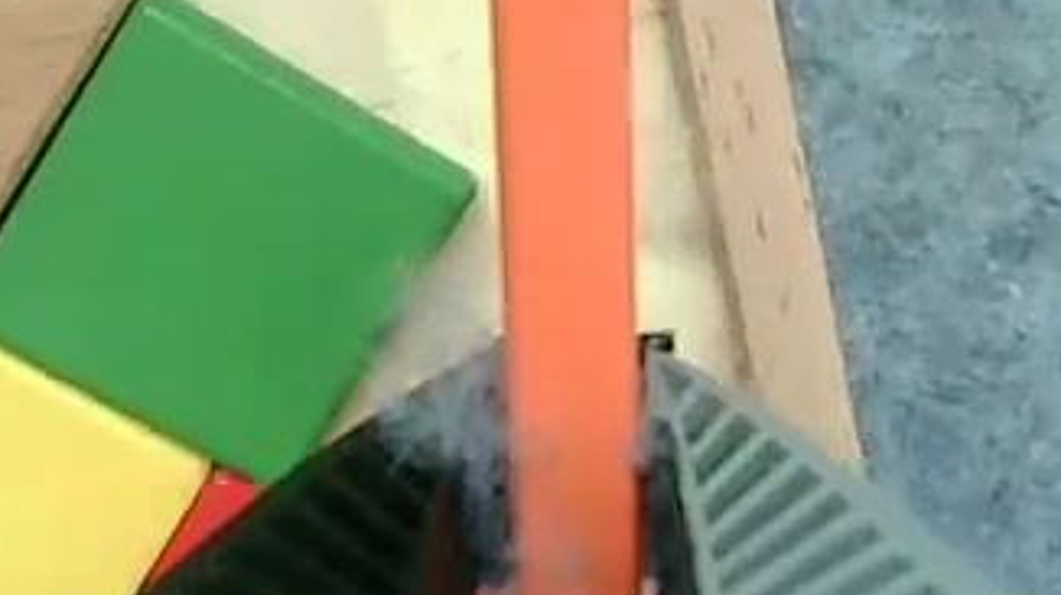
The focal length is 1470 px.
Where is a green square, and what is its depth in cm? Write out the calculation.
Pixel: (209, 245)
Opposite edges: (49, 146), (372, 341)
Size in the image = √((372 − 49)² + (341 − 146)²) = 377 px
True size ≈ 3.4 cm
Distance from the camera = focal length × true size / size in the image = 1470 × 3.4 / 377 = 13.3 cm
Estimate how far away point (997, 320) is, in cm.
15.7
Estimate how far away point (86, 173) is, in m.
0.133
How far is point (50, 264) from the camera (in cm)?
13.4
